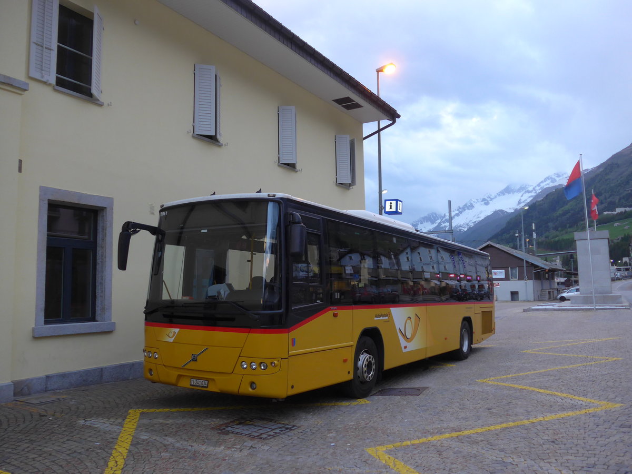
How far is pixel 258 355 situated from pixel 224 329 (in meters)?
0.56

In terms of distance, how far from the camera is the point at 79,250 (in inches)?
364

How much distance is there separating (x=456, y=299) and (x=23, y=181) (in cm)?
915

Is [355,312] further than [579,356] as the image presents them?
No

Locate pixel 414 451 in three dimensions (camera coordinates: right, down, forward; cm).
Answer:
(99, 216, 530)

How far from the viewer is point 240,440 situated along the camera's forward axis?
5727 millimetres

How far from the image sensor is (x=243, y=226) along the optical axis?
670 cm

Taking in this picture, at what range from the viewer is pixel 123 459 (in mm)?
5090

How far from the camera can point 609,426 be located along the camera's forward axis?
592 cm

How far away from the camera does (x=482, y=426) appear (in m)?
6.15

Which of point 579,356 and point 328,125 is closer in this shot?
point 579,356

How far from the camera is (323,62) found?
14789 millimetres

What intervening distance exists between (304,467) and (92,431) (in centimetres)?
276

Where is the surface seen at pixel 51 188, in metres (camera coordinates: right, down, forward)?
(-4.30, -0.79, 8.58)

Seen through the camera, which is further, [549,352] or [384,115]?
[384,115]

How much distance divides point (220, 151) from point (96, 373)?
5.86 metres

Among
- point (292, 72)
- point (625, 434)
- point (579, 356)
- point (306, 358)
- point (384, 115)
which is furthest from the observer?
point (384, 115)

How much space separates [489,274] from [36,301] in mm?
12136

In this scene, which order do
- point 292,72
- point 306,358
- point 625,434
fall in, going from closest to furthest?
point 625,434
point 306,358
point 292,72

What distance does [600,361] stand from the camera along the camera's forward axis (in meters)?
11.0

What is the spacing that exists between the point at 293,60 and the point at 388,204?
7.74 m

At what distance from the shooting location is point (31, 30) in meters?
8.46

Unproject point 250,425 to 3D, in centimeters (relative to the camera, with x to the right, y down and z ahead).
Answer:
(-79, 229, 641)
